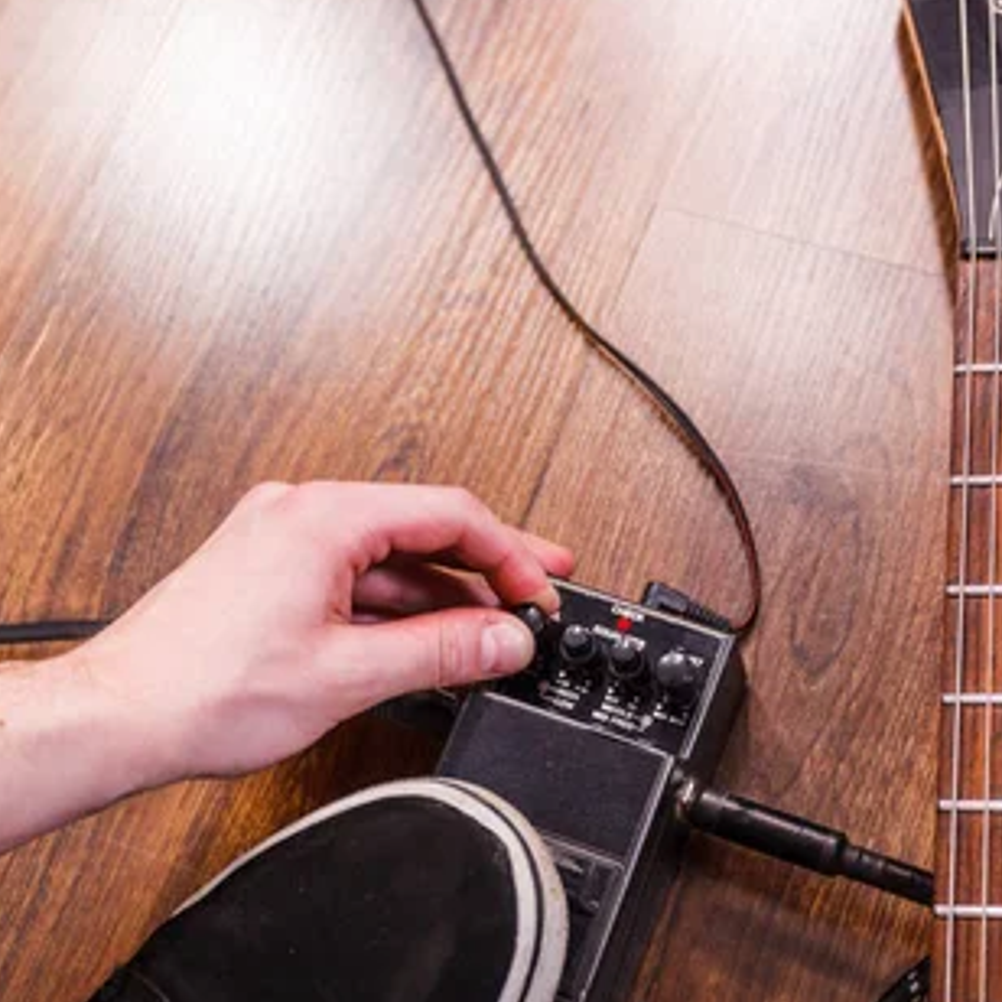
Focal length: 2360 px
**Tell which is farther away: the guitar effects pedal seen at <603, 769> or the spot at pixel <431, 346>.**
the spot at pixel <431, 346>

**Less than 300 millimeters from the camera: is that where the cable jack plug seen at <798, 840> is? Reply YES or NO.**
NO

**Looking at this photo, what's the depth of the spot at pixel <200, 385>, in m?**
0.772 meters

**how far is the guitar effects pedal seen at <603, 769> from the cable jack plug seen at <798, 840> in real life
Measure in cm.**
5.9 centimeters

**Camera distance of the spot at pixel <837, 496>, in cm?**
73.4 centimeters

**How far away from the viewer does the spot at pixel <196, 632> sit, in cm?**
59.3 centimeters

